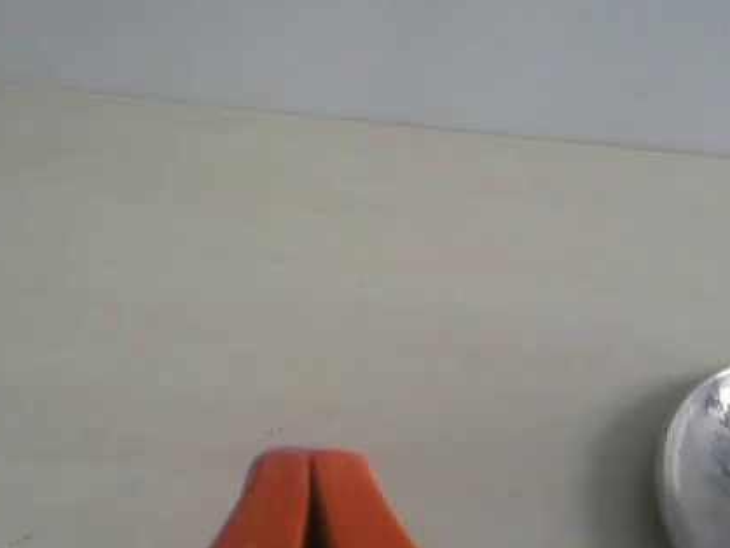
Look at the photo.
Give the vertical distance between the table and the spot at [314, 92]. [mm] Its height is 19 mm.
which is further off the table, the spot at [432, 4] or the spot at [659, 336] It's the spot at [432, 4].
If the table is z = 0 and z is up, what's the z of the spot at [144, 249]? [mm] It's 0 mm up.
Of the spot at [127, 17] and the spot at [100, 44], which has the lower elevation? The spot at [100, 44] is lower.
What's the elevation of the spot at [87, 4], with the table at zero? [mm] It's 69 mm up.
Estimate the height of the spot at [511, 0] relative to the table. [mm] Its height is 100 mm.
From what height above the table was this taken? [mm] It's 264 mm up.
